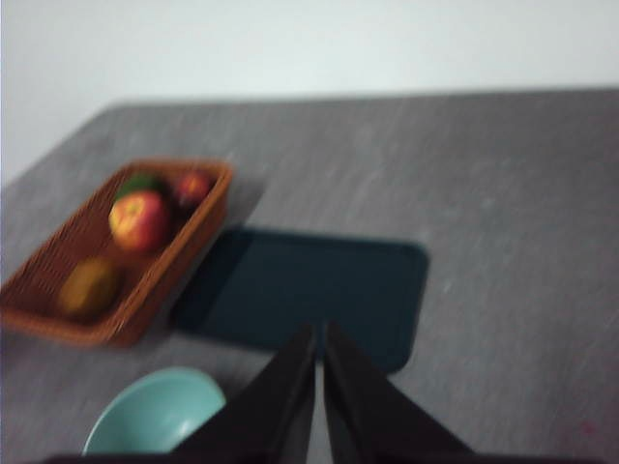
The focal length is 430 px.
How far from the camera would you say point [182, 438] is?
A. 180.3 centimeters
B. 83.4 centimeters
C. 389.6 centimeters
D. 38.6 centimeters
D. 38.6 centimeters
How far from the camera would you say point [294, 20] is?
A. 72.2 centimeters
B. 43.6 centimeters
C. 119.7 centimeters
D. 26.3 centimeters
A. 72.2 centimeters
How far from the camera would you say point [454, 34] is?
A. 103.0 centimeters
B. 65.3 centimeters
B. 65.3 centimeters
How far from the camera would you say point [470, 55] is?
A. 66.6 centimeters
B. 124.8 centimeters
A. 66.6 centimeters
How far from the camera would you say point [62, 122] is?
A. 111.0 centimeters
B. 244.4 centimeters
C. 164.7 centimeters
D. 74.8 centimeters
A. 111.0 centimeters
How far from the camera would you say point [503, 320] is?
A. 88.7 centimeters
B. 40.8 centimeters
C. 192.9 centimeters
B. 40.8 centimeters
